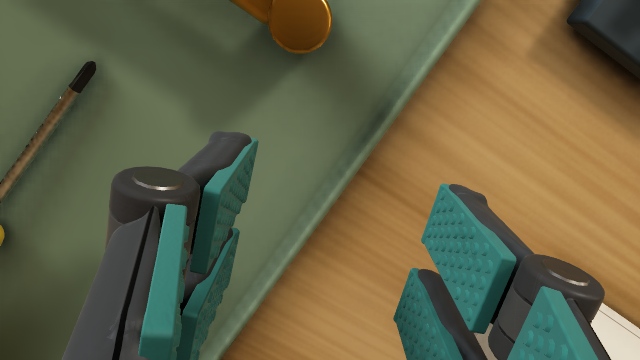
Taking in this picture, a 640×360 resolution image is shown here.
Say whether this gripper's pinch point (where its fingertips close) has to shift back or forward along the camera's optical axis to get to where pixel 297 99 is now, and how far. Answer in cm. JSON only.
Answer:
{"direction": "forward", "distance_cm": 9.2}

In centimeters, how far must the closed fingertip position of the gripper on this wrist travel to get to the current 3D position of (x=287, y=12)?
9.2

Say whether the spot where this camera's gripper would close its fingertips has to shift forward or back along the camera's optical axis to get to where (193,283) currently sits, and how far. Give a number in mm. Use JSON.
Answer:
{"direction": "back", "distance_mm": 19}

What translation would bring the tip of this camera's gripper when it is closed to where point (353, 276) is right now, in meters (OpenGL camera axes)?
(0.016, -0.032, -0.129)

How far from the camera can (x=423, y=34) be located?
0.210 meters

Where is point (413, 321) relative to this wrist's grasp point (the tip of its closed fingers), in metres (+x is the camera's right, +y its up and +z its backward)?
(0.024, -0.019, -0.005)

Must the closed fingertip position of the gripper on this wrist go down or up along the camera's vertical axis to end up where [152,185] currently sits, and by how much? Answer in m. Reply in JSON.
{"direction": "up", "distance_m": 0.022}

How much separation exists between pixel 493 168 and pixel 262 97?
0.125 m

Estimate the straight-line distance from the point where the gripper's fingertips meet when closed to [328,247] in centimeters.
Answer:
12.3

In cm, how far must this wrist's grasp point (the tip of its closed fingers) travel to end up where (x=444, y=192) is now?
3.9

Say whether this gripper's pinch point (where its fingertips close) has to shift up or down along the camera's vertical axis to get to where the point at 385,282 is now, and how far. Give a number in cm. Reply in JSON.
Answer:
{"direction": "down", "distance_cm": 3.6}

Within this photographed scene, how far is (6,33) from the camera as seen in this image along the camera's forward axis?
0.682 ft

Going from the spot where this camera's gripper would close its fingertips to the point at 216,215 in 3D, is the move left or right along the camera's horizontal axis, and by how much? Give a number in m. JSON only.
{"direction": "left", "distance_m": 0.024}

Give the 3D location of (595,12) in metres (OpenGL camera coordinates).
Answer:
(0.119, 0.072, -0.194)

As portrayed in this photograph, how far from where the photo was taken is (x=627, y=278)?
10.14 inches

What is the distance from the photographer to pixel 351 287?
0.847 ft

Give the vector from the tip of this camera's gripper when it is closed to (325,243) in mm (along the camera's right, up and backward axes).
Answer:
(0, -13, -122)

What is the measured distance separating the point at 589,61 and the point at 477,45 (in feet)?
0.183

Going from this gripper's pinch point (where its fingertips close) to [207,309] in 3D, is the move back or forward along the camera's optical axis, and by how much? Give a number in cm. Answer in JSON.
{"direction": "back", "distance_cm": 1.9}

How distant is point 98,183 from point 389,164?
151 mm
